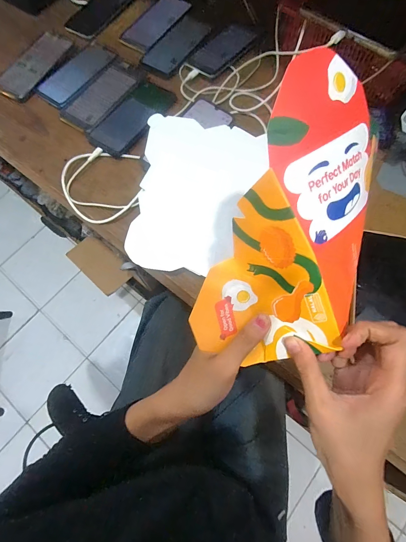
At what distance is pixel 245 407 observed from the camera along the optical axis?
534 millimetres

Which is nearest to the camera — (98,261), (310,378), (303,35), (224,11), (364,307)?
(310,378)

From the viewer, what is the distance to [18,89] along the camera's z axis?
1.703ft

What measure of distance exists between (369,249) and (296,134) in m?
0.321

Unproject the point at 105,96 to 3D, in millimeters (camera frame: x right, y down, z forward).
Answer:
(-174, -310, 509)

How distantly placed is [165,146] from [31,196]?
929 millimetres

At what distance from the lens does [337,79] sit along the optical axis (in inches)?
7.29

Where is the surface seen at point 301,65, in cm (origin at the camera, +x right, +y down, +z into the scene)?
(5.9, -12.2, 17.1)

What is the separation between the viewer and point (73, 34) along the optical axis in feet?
1.823

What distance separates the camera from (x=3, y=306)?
4.008 feet

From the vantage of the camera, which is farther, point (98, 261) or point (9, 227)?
point (9, 227)

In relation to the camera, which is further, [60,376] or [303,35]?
[60,376]

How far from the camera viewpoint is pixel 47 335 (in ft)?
3.705

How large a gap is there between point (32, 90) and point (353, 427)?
2.275 ft

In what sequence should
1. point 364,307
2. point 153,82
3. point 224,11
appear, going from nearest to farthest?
point 364,307 < point 153,82 < point 224,11

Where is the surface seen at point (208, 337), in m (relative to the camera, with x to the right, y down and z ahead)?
(0.005, 0.058, 0.246)

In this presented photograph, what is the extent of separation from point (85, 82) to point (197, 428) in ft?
2.190

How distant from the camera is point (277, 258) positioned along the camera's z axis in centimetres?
21.2

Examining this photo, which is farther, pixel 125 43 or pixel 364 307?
pixel 125 43

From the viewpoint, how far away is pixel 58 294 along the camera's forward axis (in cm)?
120.1

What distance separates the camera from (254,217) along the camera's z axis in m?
0.204

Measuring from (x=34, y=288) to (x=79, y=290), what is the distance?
23.5 cm

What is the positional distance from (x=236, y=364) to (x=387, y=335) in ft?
0.369
